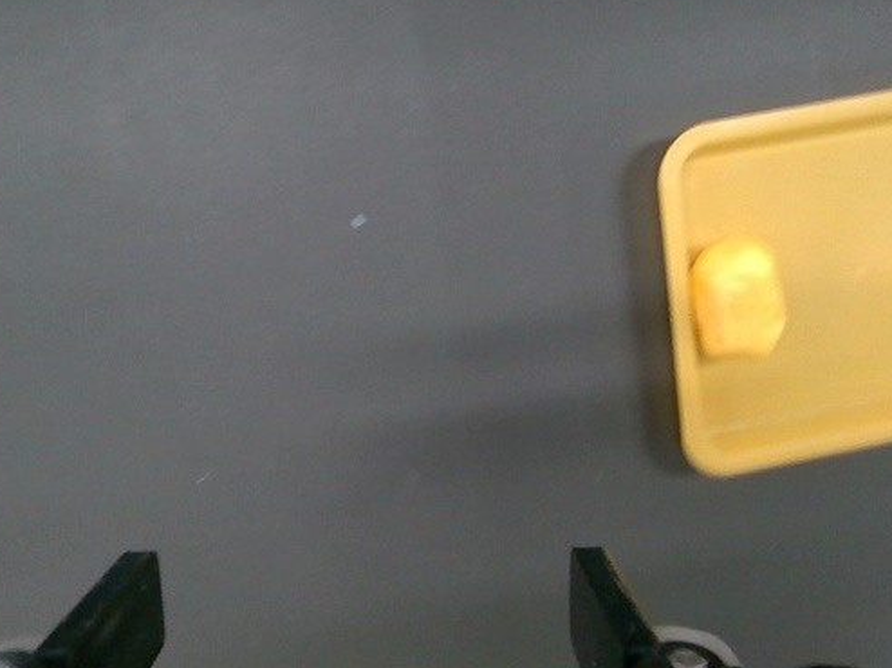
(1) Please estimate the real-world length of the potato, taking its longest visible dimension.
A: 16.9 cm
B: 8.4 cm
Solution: B: 8.4 cm
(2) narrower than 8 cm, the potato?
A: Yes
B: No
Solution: A: Yes
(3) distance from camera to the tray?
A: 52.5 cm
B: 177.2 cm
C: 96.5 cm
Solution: A: 52.5 cm
